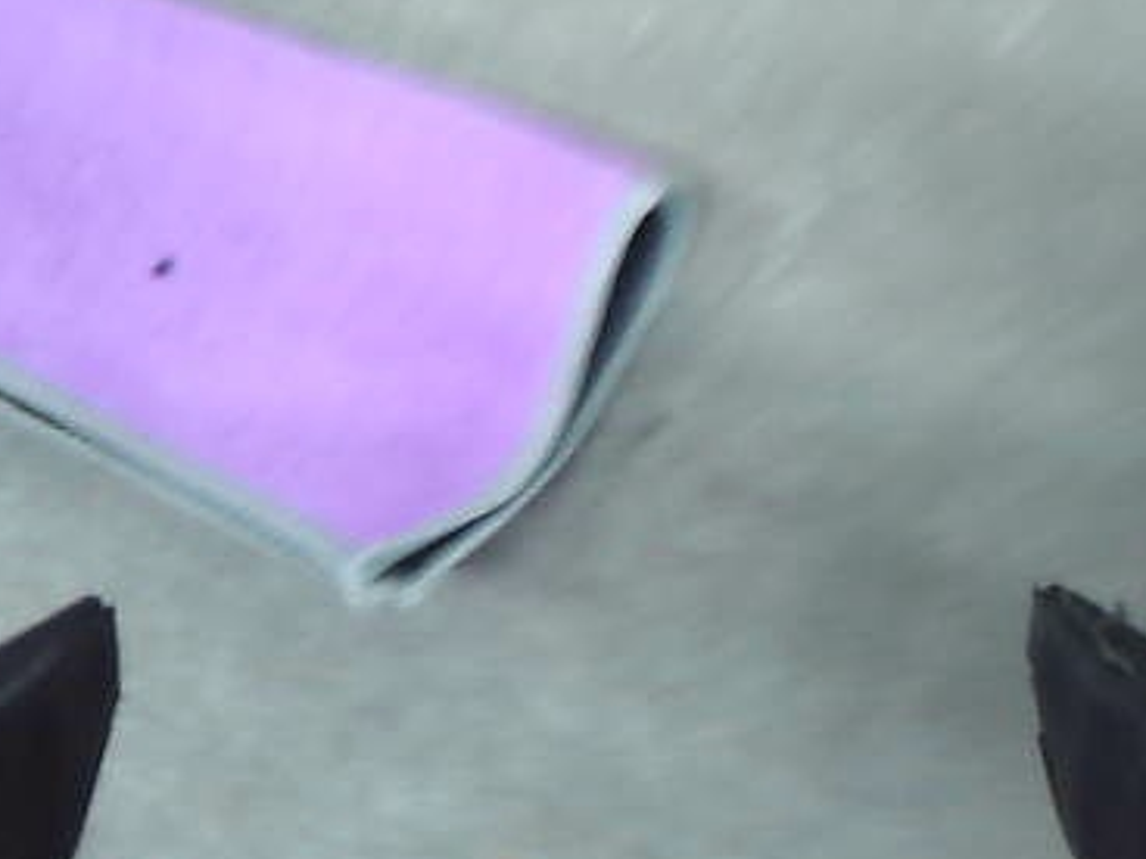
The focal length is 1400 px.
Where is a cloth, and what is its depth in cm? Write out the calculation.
Position in the image: (331, 291)
Edges: (48, 418), (265, 29)
Span in the image = sqrt((265 - 48)**2 + (418 - 29)**2) = 445 px
True span ~ 10.5 cm
Depth = focal length * true span / span in the image = 1400 * 10.5 / 445 = 33.0 cm
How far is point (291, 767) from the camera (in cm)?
28.1
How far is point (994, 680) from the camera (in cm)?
24.9
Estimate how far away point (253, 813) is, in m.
0.279
